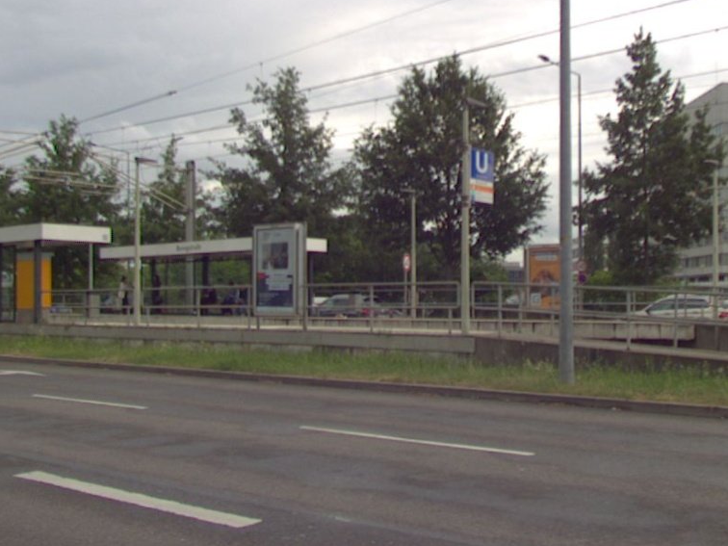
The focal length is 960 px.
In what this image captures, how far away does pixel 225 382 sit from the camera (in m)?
16.4

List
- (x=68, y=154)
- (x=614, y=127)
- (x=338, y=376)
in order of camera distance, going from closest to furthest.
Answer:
1. (x=338, y=376)
2. (x=614, y=127)
3. (x=68, y=154)

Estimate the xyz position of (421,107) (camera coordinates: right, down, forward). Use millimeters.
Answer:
(2875, -7904, 47365)

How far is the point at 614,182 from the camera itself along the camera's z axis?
39468 mm

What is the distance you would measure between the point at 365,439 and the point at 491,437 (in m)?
1.30

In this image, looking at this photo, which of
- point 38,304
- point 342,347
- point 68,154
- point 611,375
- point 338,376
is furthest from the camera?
point 68,154

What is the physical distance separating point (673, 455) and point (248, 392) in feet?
26.0

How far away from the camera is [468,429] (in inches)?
415

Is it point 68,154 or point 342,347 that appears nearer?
point 342,347

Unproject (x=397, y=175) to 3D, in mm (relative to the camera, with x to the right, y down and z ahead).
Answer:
(1575, -4387, 44576)

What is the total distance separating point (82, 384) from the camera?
16.9 metres

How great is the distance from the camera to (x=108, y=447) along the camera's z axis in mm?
9778

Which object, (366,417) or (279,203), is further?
(279,203)

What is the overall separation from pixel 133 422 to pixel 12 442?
1.75 metres

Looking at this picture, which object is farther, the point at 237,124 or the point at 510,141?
the point at 237,124

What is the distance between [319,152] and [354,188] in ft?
9.13

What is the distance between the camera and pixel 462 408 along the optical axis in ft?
40.5

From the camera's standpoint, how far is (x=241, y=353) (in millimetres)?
19309

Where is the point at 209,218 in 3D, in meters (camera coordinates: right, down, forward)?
(-9.80, -3.37, 61.35)

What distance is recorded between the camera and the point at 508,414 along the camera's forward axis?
38.2ft

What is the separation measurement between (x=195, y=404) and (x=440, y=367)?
4237mm

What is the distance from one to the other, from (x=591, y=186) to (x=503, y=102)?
8292mm

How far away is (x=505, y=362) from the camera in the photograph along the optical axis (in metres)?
15.9
